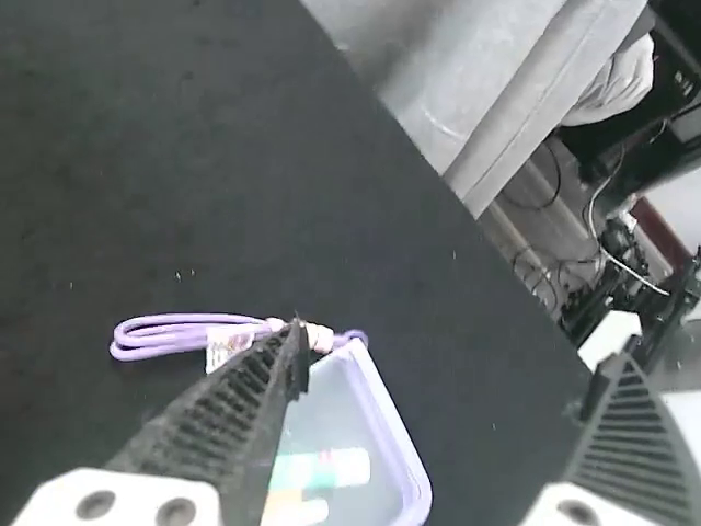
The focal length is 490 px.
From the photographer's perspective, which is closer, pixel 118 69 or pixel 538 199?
pixel 118 69

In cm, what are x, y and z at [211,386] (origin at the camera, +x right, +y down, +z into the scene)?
(-3.0, 2.5, 10.2)

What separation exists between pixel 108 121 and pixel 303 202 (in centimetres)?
13.3

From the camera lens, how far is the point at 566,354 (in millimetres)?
403

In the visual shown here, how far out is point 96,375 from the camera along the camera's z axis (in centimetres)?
27.7

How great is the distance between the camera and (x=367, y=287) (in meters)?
0.353

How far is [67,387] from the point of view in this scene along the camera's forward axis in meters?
0.270

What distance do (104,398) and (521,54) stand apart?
19.69 inches

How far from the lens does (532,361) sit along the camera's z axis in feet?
1.277

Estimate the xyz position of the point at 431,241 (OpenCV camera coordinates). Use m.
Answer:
(0.056, -0.017, 0.377)

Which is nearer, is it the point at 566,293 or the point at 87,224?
the point at 87,224

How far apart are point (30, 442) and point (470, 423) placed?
27.1 cm

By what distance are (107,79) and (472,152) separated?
0.435 metres

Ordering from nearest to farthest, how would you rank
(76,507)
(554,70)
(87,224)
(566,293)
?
(76,507), (87,224), (554,70), (566,293)

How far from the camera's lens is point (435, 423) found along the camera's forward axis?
1.132ft

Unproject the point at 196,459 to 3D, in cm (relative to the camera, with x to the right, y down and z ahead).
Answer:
(-2.7, 3.3, 8.4)

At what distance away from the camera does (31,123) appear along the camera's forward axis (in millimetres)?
295

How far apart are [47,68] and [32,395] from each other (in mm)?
197

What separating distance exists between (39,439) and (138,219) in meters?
0.132

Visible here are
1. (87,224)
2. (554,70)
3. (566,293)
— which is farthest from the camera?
(566,293)

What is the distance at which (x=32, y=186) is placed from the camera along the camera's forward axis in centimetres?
28.7

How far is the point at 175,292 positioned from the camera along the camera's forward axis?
303 mm

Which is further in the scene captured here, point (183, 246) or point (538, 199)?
point (538, 199)
